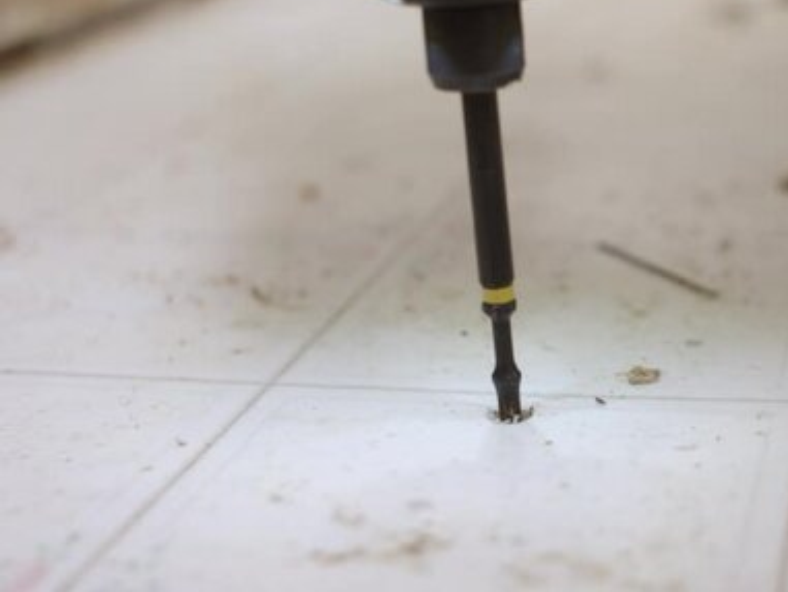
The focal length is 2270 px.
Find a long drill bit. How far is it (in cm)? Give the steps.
Location: (493, 245)
Endpoints: (480, 96), (509, 419)
Apparent size = √((509 − 480)² + (419 − 96)²) = 324 px
True size ≈ 7.2 cm
Depth = focal length × true size / apparent size = 2270 × 7.2 / 324 = 50.4 cm
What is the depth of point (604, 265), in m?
0.63
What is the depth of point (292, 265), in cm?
63.9
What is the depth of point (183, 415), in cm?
54.0
